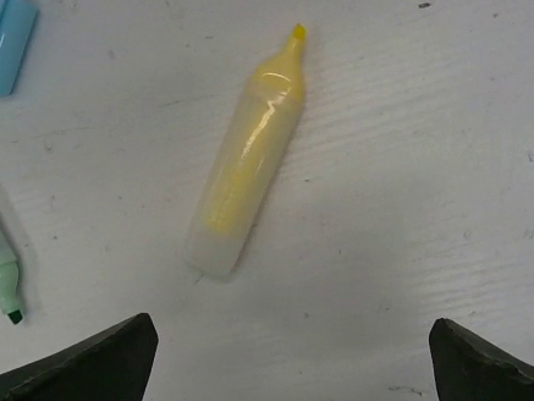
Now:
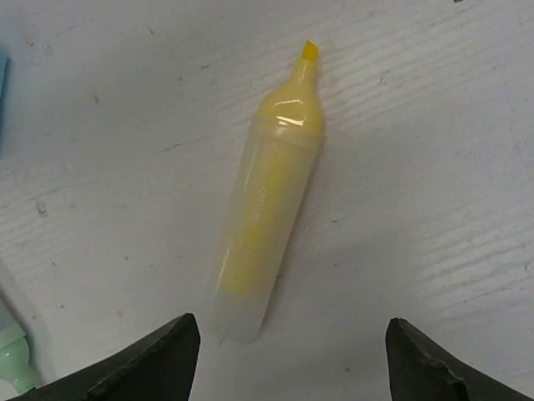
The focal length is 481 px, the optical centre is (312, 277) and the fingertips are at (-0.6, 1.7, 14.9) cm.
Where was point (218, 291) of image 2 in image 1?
[199, 233]
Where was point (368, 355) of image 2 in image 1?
[327, 305]
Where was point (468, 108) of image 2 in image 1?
[425, 95]
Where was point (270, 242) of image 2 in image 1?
[250, 191]
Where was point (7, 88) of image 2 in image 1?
[33, 36]
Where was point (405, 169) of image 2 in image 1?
[370, 141]
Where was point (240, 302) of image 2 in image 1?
[219, 241]
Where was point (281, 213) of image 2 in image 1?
[262, 167]
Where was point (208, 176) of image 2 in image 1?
[201, 133]
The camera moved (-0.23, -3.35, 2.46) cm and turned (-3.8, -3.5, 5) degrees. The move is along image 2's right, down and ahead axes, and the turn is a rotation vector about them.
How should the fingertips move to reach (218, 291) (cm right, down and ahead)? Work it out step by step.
In image 1: (199, 233)
Lens distortion: small
Without the rotation = (199, 233) rotated by (3.8, 3.5, -5) degrees = (224, 210)
Shift in y = 210 - 291 = -81 px
Pixels from centre = 210 - 277 = -67 px
Depth = (focal length * move down - pixels from centre * move ahead) / shift = (481 * (-3.35) - (-67) * 2.46) / (-81) = (-1611.35 - (-164.82)) / (-81) = -1446.53 / (-81) = 17.9 cm
Right of the camera = (x - centre x) * depth / focal length = (218 - 312) * 17.9 / 481 = -3.5 cm
Down from the camera = (y - centre y) * depth / focal length = (291 - 277) * 17.9 / 481 = 0.5 cm
Offset = (right, down, depth) - fingertips = (-3.5, 0.5, 17.9) - (-0.6, 1.7, 14.9) = (-2.9, -1.2, 3.0) cm
Between the fingers? no
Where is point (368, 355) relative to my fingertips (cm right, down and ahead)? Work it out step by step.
In image 1: (327, 305)
Lens distortion: small
Without the rotation = (327, 305) rotated by (3.8, 3.5, -5) degrees = (357, 270)
Shift in y = 270 - 355 = -85 px
Pixels from centre = 270 - 277 = -7 px
Depth = (focal length * move down - pixels from centre * move ahead) / shift = (481 * (-3.35) - (-7) * 2.46) / (-85) = (-1611.35 - (-17.22)) / (-85) = -1594.13 / (-85) = 18.8 cm
Right of the camera = (x - centre x) * depth / focal length = (368 - 312) * 18.8 / 481 = 2.2 cm
Down from the camera = (y - centre y) * depth / focal length = (355 - 277) * 18.8 / 481 = 3.0 cm
Offset = (right, down, depth) - fingertips = (2.2, 3.0, 18.8) - (-0.6, 1.7, 14.9) = (2.8, 1.3, 3.9) cm
Between the fingers? no
